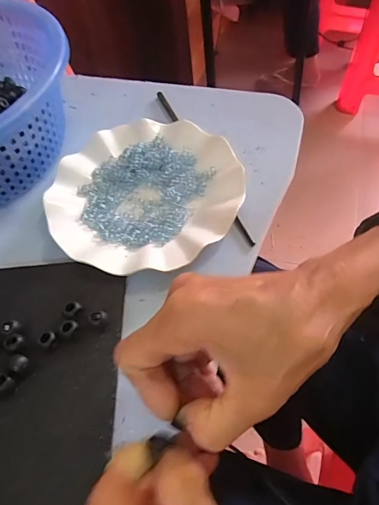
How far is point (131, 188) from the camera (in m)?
0.376
